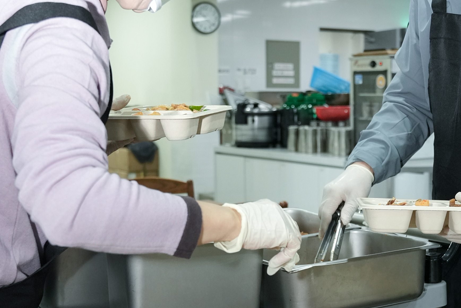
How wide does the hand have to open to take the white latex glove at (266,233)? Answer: 0.08 m
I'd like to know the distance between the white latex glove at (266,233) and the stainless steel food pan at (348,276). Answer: 0.37 m
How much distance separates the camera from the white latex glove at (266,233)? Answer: 1.53 m
